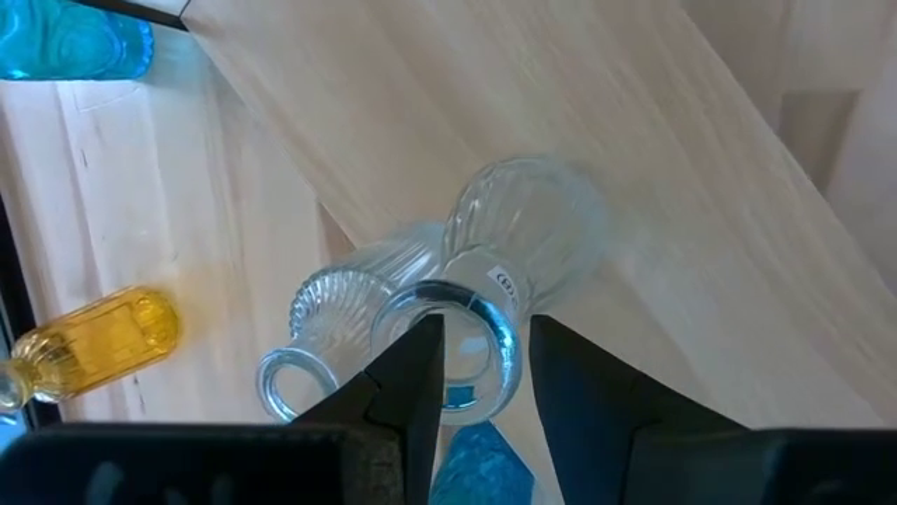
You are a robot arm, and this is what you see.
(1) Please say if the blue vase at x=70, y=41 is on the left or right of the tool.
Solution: left
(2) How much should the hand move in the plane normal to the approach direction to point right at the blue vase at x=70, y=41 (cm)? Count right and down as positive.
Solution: (-23.6, -8.4)
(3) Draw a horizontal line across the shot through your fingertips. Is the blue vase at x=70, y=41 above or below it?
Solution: above
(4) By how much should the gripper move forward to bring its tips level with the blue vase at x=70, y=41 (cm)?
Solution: 19.6
